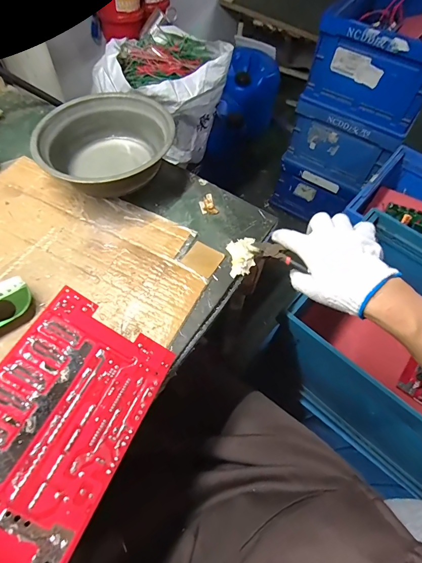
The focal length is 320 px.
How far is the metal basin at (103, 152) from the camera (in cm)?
47.8
